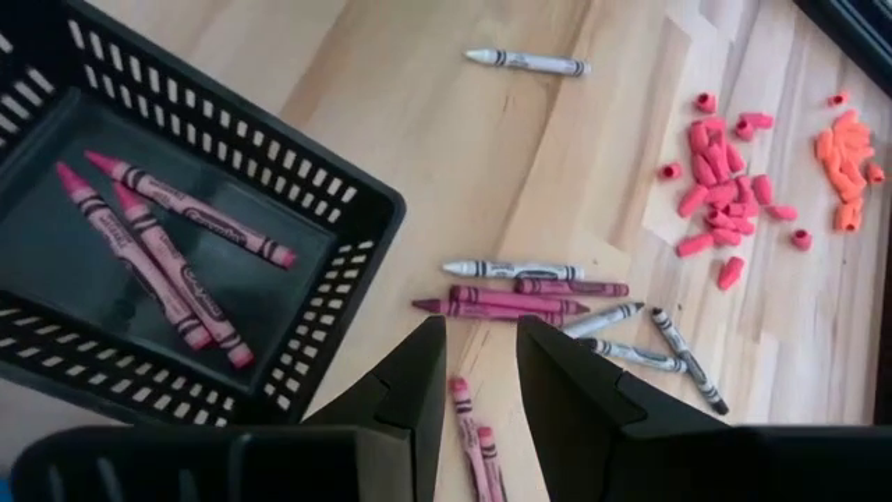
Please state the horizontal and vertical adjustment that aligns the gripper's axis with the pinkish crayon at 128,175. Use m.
It's 0.140 m to the left and 0.021 m up.
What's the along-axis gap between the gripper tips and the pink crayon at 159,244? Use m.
Close to 0.080 m.
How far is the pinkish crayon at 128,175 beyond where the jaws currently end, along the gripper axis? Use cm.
Around 8.8 cm to go.
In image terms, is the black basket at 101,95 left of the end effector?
yes
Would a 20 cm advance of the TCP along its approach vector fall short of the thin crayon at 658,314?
no
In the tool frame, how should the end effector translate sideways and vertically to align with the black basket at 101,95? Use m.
The sideways and vertical offset from the gripper's axis to the black basket at 101,95 is 0.155 m to the left and 0.052 m up.
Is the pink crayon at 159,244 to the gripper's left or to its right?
Left, no doubt.
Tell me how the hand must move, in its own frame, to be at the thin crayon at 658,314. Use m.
The fingertips will meet the thin crayon at 658,314 after a gripper-frame move of 0.132 m to the right, 0.086 m down and 0.168 m forward.
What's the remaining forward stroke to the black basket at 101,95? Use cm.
About 10.3 cm, forward only.
